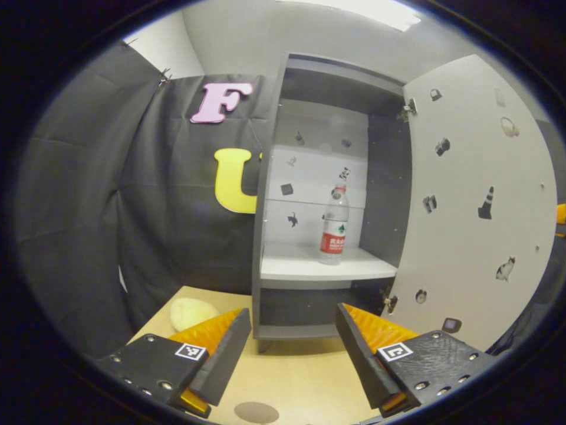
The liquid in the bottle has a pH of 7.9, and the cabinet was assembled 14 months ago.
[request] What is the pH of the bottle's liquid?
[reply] pH 7.9
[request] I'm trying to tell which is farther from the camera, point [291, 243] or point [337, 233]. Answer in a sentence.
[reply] I think point [291, 243].
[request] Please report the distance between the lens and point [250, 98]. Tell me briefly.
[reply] About 34.8 inches from the camera.
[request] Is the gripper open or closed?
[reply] The gripper is open.
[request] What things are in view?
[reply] Cabinet, bottle, letters, stickers, black cloth, gripper
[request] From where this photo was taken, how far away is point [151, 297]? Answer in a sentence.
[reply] The depth is 29.9 inches.
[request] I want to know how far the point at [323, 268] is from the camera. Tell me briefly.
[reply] Approximately 16.7 inches.
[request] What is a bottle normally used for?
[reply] Holding drinks
